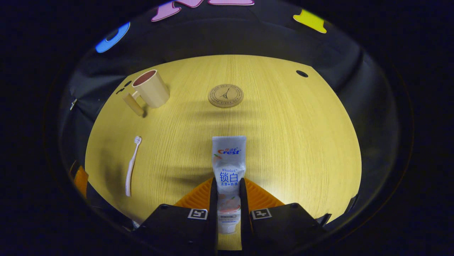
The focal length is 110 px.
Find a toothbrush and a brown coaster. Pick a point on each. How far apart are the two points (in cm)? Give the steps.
Toothbrush: at (137, 139), depth ≈ 21.7 cm
Brown coaster: at (226, 94), depth ≈ 28.0 cm
Offset across the image ≈ 25.3 cm
Depth offset = 28.0 - 21.7 = 6.3 cm
Total distance = √(offset across the image² + depth offset²) = √(25.3² + 6.3²) = 26.1 cm
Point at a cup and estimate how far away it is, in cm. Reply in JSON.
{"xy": [149, 85], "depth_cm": 20.4}
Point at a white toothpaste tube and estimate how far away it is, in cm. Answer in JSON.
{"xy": [229, 146], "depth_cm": 12.8}
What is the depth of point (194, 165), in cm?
19.6
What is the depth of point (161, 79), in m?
0.24
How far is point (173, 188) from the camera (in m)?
0.17
